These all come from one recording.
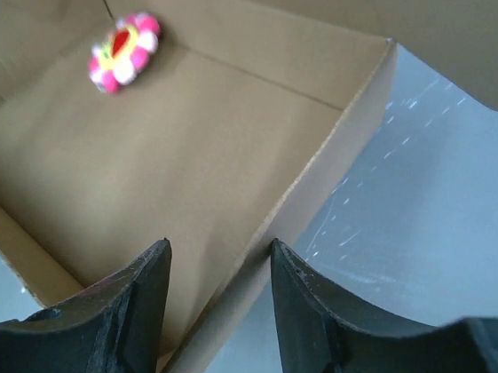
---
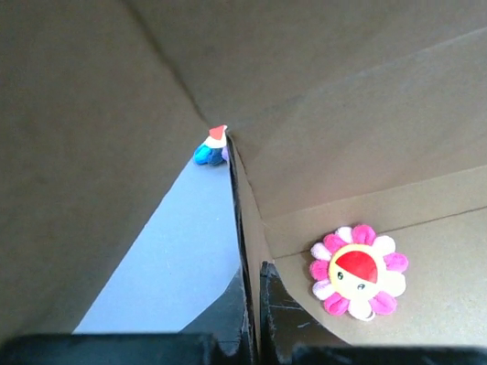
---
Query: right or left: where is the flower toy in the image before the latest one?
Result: Left.
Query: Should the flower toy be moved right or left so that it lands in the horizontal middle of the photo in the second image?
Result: Left.
